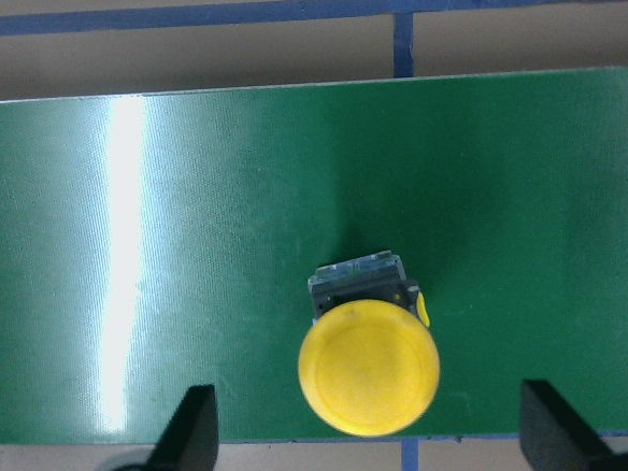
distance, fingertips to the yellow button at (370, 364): 1.7 cm.
